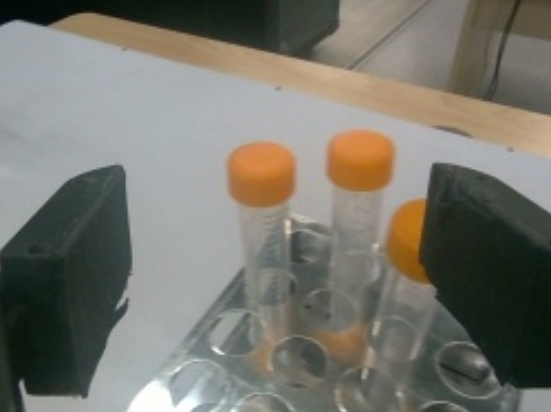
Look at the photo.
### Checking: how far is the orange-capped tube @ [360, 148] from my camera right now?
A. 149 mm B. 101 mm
A. 149 mm

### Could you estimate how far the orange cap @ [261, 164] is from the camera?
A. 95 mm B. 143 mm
B. 143 mm

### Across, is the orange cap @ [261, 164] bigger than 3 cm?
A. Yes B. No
B. No

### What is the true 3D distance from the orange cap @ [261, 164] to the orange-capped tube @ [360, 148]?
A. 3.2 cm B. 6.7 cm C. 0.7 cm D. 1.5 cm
A. 3.2 cm

